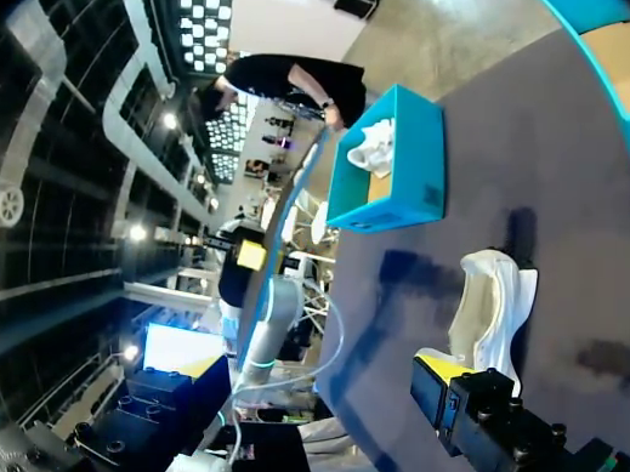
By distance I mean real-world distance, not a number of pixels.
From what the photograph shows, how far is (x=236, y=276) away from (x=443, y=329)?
38.4 centimetres

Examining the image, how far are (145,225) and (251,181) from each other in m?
3.38

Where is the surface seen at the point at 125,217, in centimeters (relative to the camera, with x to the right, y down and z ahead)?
(-485.3, -62.2, 525.7)

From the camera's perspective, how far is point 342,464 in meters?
0.79

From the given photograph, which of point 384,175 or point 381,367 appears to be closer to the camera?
point 381,367

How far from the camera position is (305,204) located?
2363mm

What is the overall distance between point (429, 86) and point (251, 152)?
243.06 inches

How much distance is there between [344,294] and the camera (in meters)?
0.90

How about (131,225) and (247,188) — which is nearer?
(131,225)

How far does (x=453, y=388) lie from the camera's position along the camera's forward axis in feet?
0.22

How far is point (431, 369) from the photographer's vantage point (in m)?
0.09

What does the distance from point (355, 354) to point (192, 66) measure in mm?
7918

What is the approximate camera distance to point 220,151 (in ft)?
24.17

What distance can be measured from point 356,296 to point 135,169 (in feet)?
22.41

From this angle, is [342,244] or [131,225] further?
[131,225]

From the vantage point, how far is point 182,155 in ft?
23.58

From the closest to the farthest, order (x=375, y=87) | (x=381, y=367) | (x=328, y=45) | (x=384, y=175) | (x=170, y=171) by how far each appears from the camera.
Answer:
(x=381, y=367) → (x=384, y=175) → (x=375, y=87) → (x=328, y=45) → (x=170, y=171)

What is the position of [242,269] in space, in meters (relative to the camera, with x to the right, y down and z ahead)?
(-0.101, 0.046, 0.342)

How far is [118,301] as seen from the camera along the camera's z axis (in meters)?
5.00

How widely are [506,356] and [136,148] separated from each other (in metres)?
7.21

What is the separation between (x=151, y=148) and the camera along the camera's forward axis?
224.01 inches

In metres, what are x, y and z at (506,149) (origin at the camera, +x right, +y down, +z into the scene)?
(0.337, -0.166, 0.343)

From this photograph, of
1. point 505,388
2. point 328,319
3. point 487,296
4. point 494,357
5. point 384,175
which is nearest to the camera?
point 505,388
